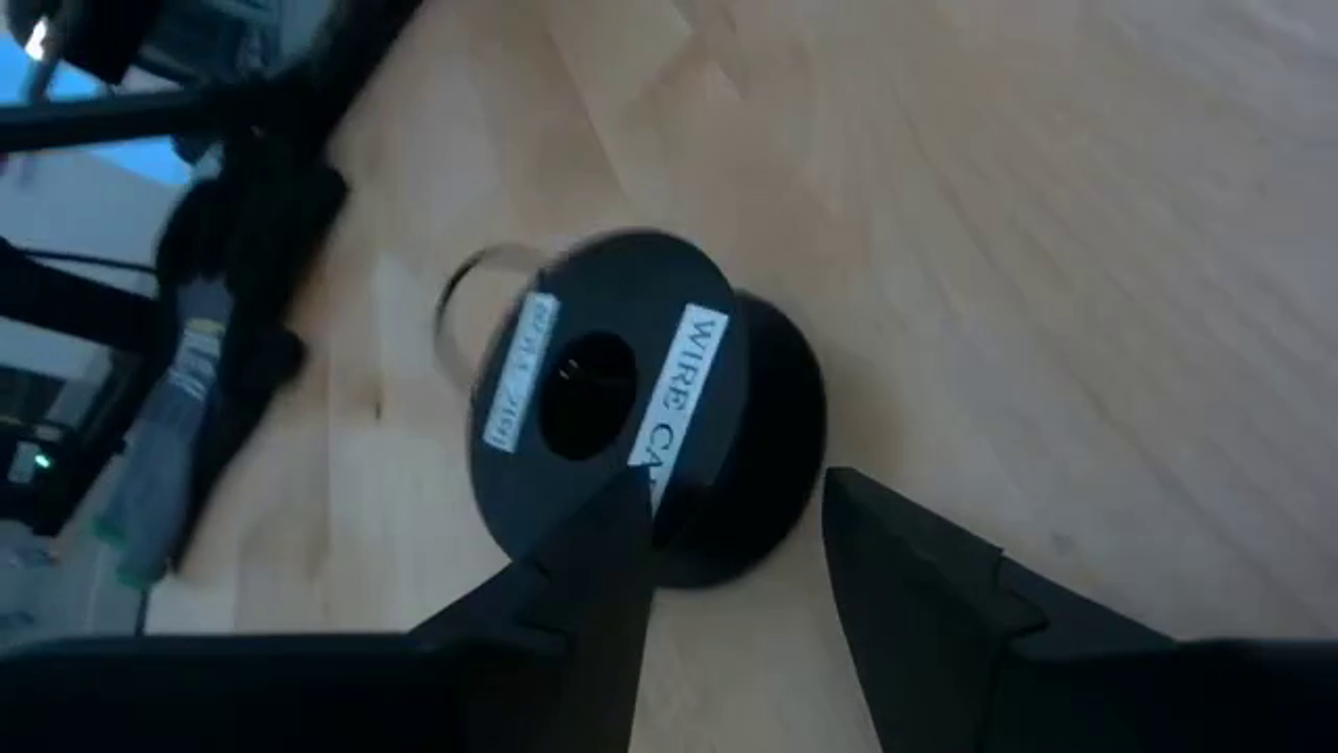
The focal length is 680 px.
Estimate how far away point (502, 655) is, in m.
0.04
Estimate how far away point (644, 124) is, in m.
0.20
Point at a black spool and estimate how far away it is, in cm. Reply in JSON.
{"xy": [634, 289], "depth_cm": 12.8}
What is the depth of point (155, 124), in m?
0.38
